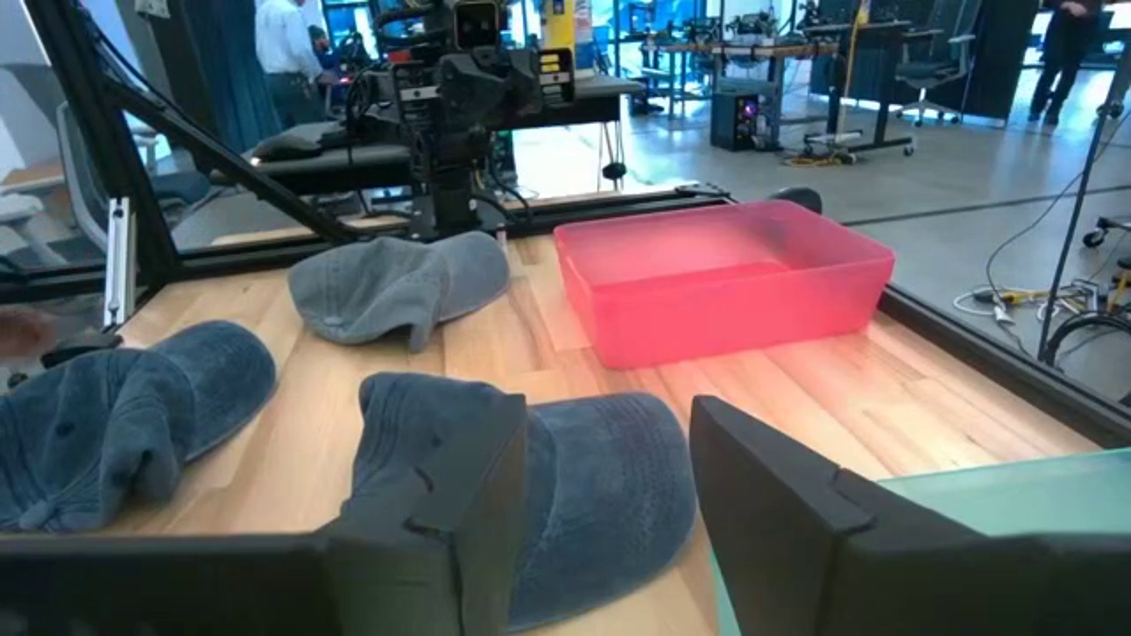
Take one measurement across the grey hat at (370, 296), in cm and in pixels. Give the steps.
Actual size ≈ 20.0 cm
Edges: (295, 302), (506, 286)
Size in the image = √((506 − 295)² + (302 − 286)²) = 212 px
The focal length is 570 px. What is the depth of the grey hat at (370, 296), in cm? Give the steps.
Depth = focal length × actual size / size in the image = 570 × 20.0 / 212 = 53.8 cm
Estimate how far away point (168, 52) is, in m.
2.36
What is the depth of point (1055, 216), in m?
2.89
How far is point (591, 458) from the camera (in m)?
0.29
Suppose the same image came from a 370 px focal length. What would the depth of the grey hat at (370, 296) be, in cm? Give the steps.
Depth = focal length × actual size / size in the image = 370 × 20.0 / 212 = 34.9 cm
